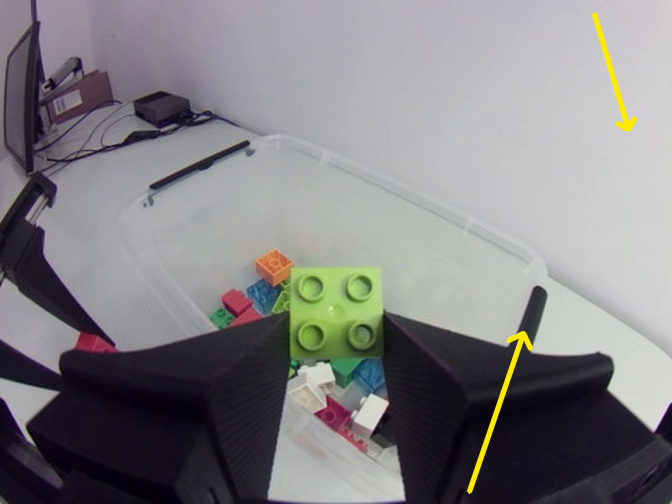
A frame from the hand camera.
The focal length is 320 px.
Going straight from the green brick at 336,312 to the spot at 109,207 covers 59.1 centimetres.
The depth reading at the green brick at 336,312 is 10.1 centimetres.
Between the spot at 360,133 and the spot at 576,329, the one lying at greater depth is the spot at 360,133.
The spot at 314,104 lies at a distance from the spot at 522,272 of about 51.5 centimetres.
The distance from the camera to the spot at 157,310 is 35.1 centimetres.
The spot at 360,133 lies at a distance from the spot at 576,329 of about 48.5 centimetres.
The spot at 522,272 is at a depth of 20.2 centimetres.
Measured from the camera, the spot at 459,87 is 38.7 centimetres away.
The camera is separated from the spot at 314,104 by 57.6 centimetres.
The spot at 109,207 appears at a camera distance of 49.3 centimetres.
